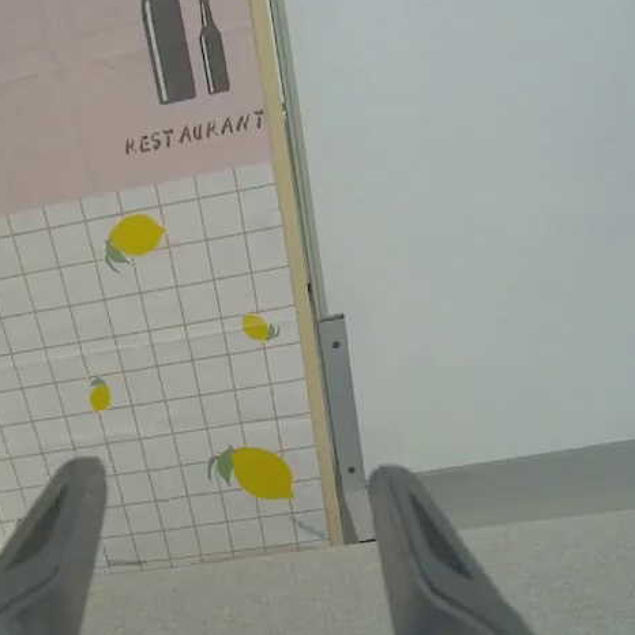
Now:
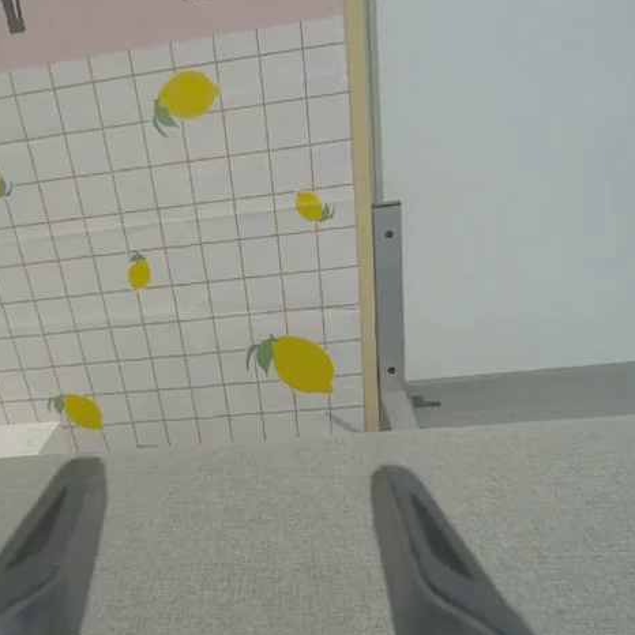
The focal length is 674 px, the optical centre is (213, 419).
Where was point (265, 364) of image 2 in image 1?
[225, 474]
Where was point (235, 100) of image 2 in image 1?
[179, 237]
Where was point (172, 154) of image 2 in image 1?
[125, 287]
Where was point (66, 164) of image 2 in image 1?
[26, 300]
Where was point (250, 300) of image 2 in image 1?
[207, 415]
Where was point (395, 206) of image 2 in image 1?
[339, 319]
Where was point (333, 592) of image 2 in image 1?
out of view
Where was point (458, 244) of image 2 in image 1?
[402, 350]
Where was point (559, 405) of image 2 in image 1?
[517, 494]
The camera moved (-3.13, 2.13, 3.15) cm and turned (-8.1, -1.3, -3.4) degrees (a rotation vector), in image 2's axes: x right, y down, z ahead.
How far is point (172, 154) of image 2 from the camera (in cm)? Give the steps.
Same point in image 1: (125, 287)
Lens distortion: small
With the camera's turn undone = (125, 287) rotated by (8.1, 1.3, 3.4) degrees = (149, 180)
Parallax in y = 180 - 154 = 26 px
Pixels from centre = 180 - 419 = -239 px
Depth = (focal length * move down - pixels from centre * move ahead) / parallax = (674 * 2.13 - (-239) * 3.15) / 26 = (1435.62 - (-752.85)) / 26 = 2188.47 / 26 = 84.2 cm
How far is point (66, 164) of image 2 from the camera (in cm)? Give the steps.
Same point in image 1: (26, 300)
Lens distortion: small
With the camera's turn undone = (26, 300) rotated by (8.1, 1.3, 3.4) degrees = (46, 189)
Parallax in y = 189 - 164 = 25 px
Pixels from centre = 189 - 419 = -230 px
Depth = (focal length * move down - pixels from centre * move ahead) / parallax = (674 * 2.13 - (-230) * 3.15) / 25 = (1435.62 - (-724.5)) / 25 = 2160.12 / 25 = 86.4 cm
